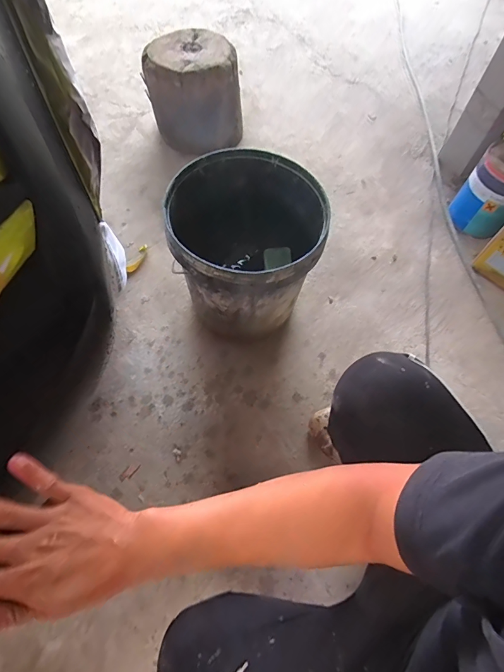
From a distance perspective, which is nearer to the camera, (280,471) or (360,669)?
(360,669)

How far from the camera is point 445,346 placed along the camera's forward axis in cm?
92.0

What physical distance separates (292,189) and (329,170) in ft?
1.73

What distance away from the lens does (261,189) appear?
773mm

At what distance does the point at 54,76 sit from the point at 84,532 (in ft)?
1.31

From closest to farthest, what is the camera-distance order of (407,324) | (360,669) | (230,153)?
(360,669) < (230,153) < (407,324)

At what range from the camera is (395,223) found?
1125mm

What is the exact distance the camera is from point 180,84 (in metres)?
0.98

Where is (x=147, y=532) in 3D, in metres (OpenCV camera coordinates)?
(-0.092, 0.174, 0.327)

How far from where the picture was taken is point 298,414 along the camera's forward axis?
2.732 feet

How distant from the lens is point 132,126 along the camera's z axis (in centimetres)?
121.4

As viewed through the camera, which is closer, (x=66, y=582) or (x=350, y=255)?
(x=66, y=582)

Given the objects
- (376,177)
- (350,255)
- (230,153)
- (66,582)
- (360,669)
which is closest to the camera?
(66,582)

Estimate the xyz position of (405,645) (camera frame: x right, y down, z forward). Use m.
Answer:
(0.162, 0.325, 0.390)

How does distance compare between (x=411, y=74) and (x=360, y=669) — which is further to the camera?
(x=411, y=74)

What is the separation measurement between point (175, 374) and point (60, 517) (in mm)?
563

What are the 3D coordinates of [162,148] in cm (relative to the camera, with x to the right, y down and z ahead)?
(-28.8, -59.9, 118.5)

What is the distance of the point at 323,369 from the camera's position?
89.4 centimetres

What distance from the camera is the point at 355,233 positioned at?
109.0cm

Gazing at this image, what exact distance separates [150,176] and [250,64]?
62.4cm

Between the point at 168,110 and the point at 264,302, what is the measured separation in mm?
715

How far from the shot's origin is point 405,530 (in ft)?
0.88

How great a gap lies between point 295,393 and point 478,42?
75.81 inches
